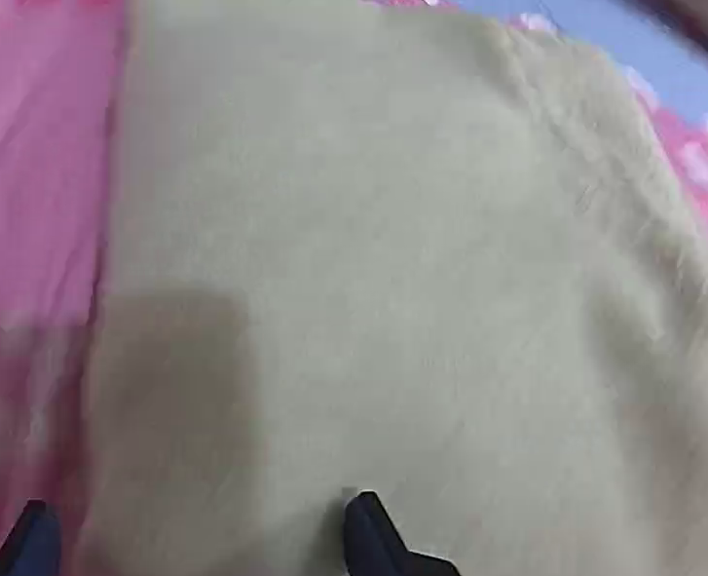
- point (202, 432) camera distance (millimeters): 134
- point (468, 438) depth (from camera) (millimeters): 148
- folded cream cloth pixel: (398, 322)
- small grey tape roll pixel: no small grey tape roll visible
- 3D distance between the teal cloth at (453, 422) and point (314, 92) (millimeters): not in frame
